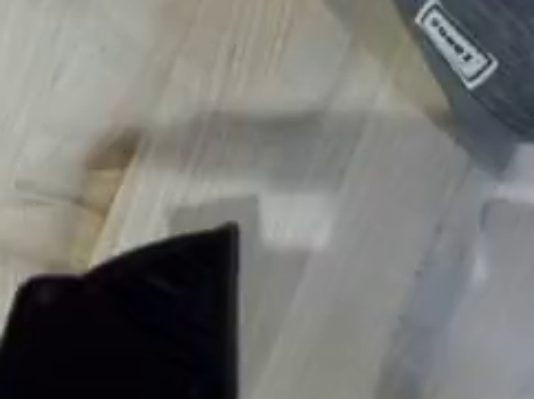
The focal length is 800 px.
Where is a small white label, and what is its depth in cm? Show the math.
Location: (475, 65)
Edges: (419, 11), (486, 78)
Size in the image = sqrt((486 - 419)**2 + (78 - 11)**2) = 95 px
Physical size ~ 3.8 cm
Distance = focal length * physical size / size in the image = 800 * 3.8 / 95 = 32.0 cm
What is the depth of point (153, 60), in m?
0.364
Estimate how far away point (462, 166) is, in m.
0.353
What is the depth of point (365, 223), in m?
0.356
